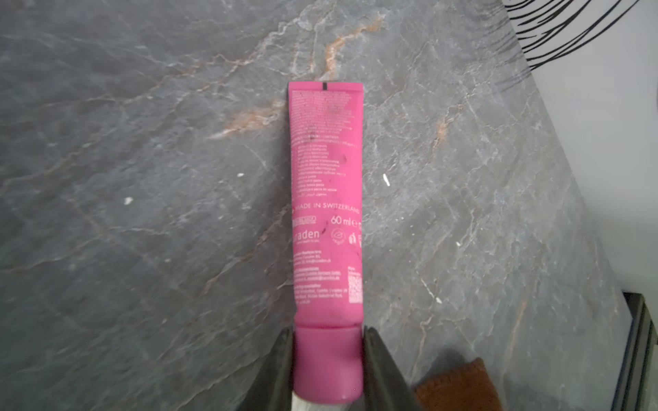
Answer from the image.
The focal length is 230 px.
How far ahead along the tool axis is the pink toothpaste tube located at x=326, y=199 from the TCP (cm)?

3.2

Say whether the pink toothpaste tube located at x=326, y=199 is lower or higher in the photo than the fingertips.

higher

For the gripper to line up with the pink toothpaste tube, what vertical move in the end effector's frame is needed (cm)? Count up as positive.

4.4

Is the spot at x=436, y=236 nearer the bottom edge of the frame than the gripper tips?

no

